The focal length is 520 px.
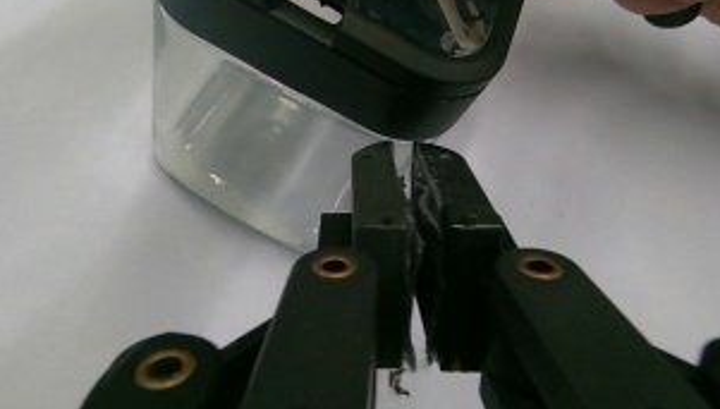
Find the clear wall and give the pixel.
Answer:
(240, 144)

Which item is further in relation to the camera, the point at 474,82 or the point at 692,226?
the point at 692,226

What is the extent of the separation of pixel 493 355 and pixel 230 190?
8.8 cm

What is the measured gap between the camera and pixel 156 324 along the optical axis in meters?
0.137

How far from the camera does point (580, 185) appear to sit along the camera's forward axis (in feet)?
0.708

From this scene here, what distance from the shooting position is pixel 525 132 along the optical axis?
0.221m

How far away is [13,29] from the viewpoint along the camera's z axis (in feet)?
0.542

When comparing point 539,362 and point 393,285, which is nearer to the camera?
point 539,362

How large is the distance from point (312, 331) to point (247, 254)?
0.319 feet

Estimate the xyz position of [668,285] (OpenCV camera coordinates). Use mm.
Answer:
(120, 32, 204)

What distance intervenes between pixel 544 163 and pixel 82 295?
0.174 metres

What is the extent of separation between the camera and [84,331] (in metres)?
0.130

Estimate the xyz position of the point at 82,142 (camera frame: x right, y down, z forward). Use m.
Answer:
(-0.084, -0.019, 0.154)

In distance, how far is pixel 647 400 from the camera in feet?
0.166

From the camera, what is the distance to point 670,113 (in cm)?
26.5

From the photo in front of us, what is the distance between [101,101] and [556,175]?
0.173 metres

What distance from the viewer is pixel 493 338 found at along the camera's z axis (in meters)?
0.076

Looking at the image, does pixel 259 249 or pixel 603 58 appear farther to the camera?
pixel 603 58
